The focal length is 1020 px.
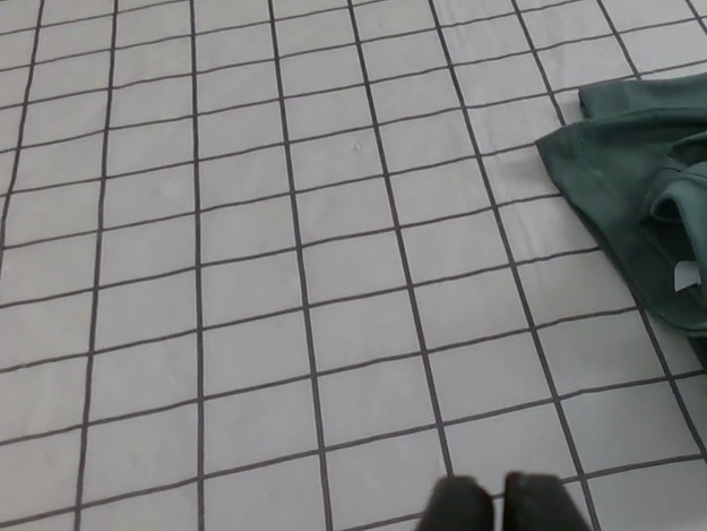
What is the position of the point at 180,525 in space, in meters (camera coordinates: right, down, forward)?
(-0.065, 0.099, 0.397)

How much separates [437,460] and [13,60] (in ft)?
1.291

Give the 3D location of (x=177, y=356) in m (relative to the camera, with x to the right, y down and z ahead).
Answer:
(-0.076, 0.040, 0.457)

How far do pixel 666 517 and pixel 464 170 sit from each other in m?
0.213

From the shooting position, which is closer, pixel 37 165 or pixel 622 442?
pixel 622 442

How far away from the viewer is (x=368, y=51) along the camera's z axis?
0.591 metres

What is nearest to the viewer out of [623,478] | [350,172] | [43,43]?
[623,478]

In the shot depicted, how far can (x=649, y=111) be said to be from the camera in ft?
1.588

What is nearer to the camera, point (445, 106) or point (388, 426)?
point (388, 426)

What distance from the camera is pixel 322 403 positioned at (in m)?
0.423

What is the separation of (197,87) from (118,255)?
0.426ft

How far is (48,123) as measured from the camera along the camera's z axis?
0.593 m

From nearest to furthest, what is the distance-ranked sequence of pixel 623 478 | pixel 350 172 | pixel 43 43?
pixel 623 478, pixel 350 172, pixel 43 43

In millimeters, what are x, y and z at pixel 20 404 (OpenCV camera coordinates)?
(-140, 59, 454)

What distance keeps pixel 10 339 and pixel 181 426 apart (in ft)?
0.338

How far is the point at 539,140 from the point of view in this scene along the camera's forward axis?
0.497 meters

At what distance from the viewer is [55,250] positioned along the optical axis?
518mm

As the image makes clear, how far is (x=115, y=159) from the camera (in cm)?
56.2

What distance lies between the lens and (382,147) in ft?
1.739

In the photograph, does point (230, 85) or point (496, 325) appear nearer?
point (496, 325)

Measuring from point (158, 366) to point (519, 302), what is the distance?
15.9 cm

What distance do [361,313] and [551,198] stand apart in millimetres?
109

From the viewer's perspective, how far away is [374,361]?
17.09 inches
